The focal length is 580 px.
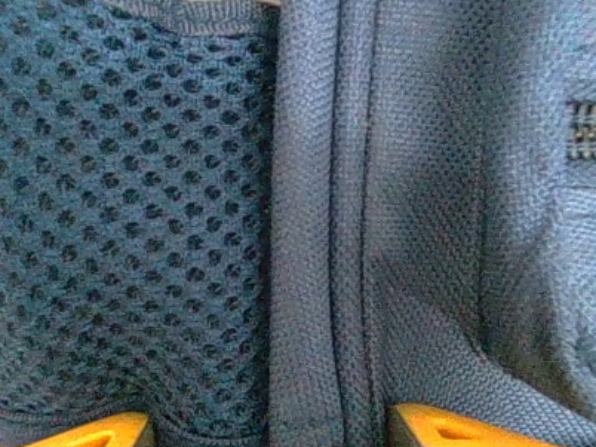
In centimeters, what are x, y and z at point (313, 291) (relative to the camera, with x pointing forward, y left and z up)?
(7.9, -0.2, -0.9)

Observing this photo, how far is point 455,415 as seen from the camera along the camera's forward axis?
88 millimetres

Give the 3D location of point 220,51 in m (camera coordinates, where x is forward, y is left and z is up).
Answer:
(0.077, 0.011, 0.023)

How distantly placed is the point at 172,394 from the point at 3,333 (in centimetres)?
2.6

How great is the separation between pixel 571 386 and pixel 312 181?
0.042 meters

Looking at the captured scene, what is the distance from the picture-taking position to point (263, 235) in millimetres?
84

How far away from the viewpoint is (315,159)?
7.6cm

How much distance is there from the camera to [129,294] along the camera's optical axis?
0.080 m

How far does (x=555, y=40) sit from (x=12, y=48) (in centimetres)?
6.5

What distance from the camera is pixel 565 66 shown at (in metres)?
0.071

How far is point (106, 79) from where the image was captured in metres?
0.073

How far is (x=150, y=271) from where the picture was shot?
79 mm

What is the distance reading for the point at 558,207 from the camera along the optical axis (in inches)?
2.84

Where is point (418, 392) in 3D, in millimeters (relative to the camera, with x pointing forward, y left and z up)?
(87, -18, -25)

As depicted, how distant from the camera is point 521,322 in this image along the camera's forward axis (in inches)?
3.00

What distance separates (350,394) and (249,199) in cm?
3.1

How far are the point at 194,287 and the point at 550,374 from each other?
48 mm
